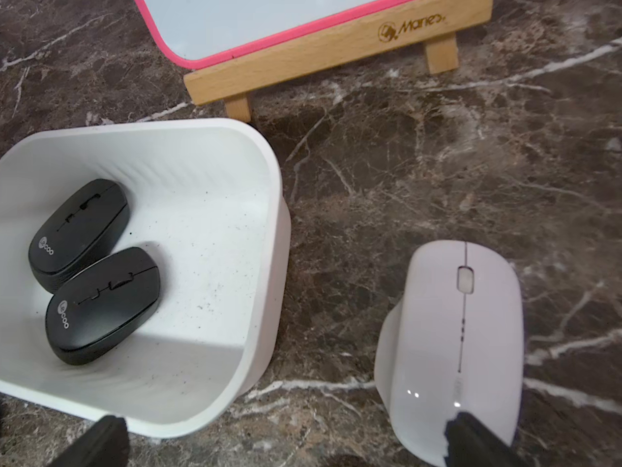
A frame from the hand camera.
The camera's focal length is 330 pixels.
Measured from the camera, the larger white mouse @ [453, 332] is 16.9 centimeters away.
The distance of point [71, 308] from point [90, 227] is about 6.3 centimeters.
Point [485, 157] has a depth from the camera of 22.5 centimeters.
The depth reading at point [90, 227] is 25.1 centimeters.
